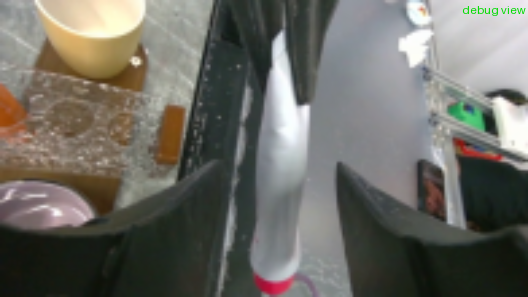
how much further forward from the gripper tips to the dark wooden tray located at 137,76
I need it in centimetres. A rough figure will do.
19

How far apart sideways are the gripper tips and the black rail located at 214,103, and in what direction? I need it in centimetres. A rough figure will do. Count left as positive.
+11

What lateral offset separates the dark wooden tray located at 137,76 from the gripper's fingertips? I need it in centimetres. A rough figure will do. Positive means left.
+18

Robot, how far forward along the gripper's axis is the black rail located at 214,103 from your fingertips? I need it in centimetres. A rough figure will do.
22

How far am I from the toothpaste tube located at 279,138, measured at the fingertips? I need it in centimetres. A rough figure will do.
5

